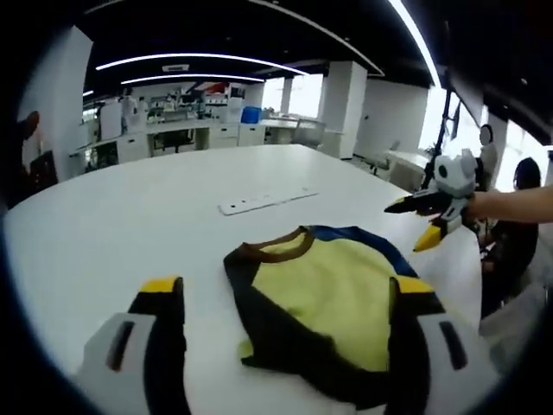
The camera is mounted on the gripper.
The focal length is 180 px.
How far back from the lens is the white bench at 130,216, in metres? Somewhere near 0.313 m.
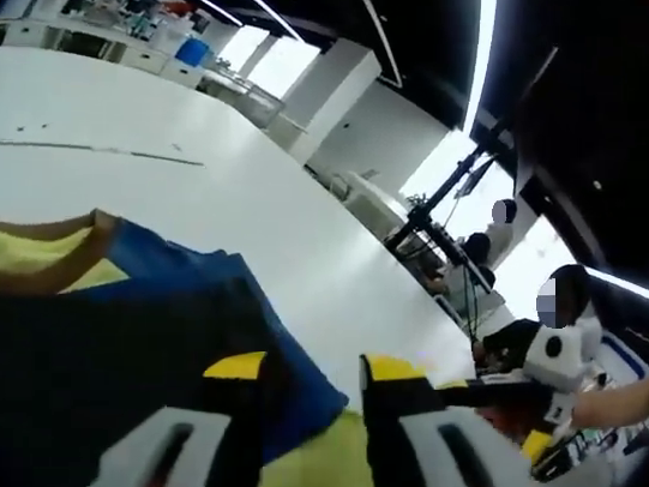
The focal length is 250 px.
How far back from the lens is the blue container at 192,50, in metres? Somewhere near 1.573 m.
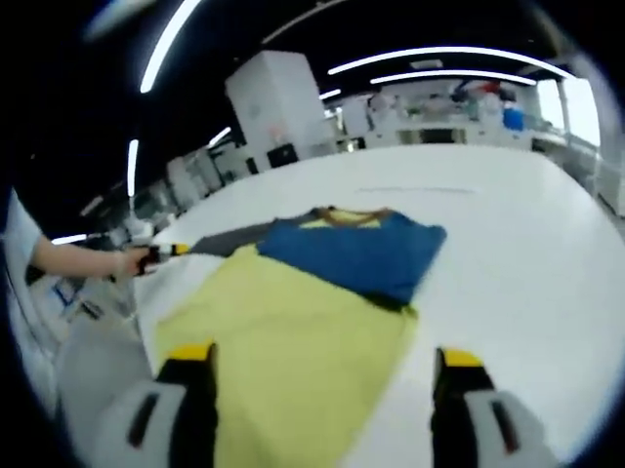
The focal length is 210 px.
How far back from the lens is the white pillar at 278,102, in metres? Somewhere near 2.232 m.
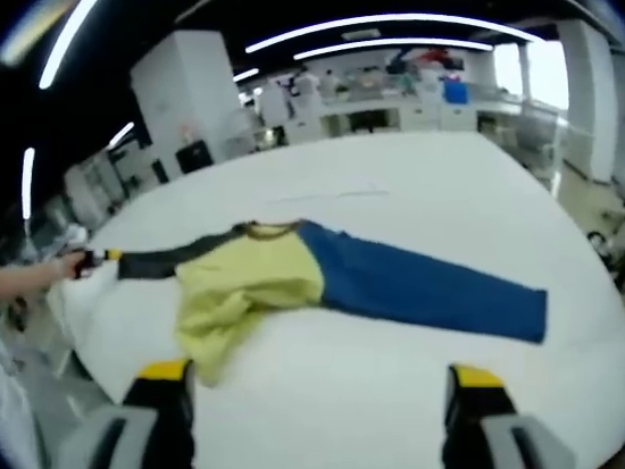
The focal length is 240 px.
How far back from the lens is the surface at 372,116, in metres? Somewhere near 2.998 m.
